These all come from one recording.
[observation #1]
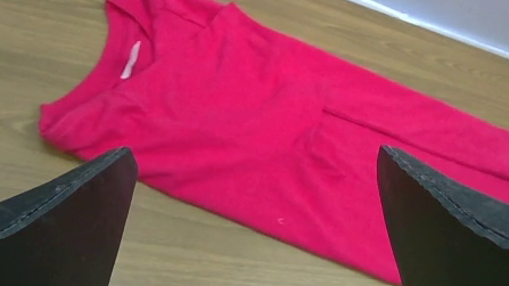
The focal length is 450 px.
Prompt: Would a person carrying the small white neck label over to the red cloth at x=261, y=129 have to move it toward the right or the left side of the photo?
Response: right

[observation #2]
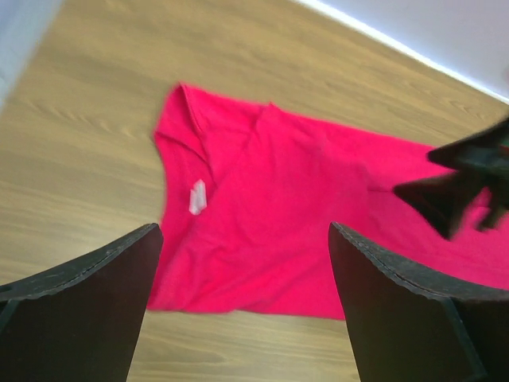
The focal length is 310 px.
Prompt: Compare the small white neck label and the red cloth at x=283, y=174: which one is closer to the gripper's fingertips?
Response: small white neck label

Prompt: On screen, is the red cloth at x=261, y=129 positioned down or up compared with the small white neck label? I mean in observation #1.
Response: down

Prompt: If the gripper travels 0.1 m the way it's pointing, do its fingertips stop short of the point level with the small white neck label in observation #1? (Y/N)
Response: Y

